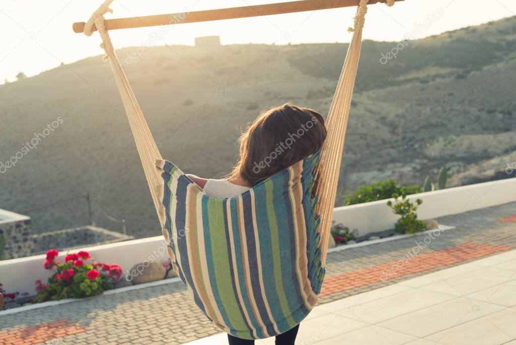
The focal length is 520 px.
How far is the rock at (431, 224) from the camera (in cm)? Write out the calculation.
Opposite edges: (423, 223), (438, 223)
Physical size ~ 16.7 cm
Size in pixels = 438 - 423 = 15 px
Depth = focal length * physical size / size in pixels = 520 * 16.7 / 15 = 578.9 cm
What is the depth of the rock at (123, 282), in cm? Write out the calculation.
Opposite edges: (113, 287), (132, 283)
Physical size ~ 16.3 cm
Size in pixels = sqrt((132 - 113)**2 + (287 - 283)**2) = 19 px
Depth = focal length * physical size / size in pixels = 520 * 16.3 / 19 = 446.1 cm
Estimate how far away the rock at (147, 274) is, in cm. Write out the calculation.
Opposite edges: (129, 275), (165, 269)
Physical size ~ 31.8 cm
Size in pixels = sqrt((165 - 129)**2 + (275 - 269)**2) = 36 px
Depth = focal length * physical size / size in pixels = 520 * 31.8 / 36 = 459.3 cm
